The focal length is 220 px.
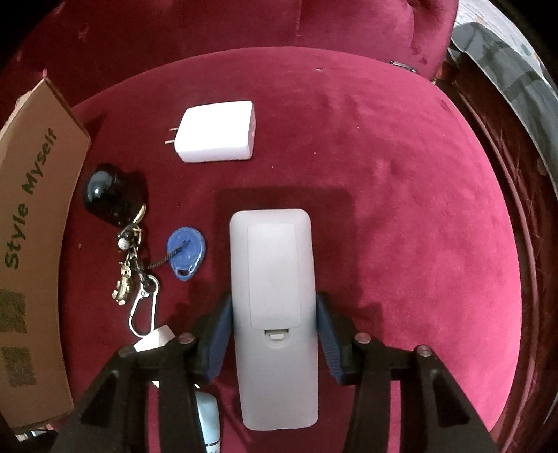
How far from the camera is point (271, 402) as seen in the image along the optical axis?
0.09 metres

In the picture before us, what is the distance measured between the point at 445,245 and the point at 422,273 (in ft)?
0.12

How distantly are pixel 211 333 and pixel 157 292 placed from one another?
0.07m

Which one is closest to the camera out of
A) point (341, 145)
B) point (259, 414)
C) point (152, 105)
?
point (259, 414)

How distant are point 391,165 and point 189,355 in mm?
177

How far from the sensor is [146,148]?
0.493ft

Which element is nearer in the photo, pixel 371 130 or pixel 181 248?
pixel 181 248

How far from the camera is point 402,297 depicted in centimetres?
12.2

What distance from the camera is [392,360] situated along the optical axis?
6.4cm

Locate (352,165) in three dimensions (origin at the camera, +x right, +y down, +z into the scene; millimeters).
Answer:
(56, -55, 142)

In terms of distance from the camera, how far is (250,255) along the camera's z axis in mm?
107

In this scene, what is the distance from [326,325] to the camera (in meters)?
0.09

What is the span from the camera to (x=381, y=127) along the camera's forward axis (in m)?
0.15

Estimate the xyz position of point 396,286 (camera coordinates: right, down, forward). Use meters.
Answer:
(0.080, 0.030, 0.124)

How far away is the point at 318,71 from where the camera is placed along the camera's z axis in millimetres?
179

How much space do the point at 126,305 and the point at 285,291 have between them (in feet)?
0.36

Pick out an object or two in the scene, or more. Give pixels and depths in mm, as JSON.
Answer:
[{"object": "grey remote control", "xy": [272, 251], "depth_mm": 107}, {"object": "blue key fob", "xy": [187, 253], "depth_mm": 124}, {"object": "white wall charger", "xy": [216, 132], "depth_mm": 121}, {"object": "carabiner", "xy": [143, 310], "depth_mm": 118}, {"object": "cushion", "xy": [401, 209], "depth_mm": 135}, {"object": "white tag", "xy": [155, 338], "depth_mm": 97}]

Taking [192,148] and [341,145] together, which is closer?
[192,148]
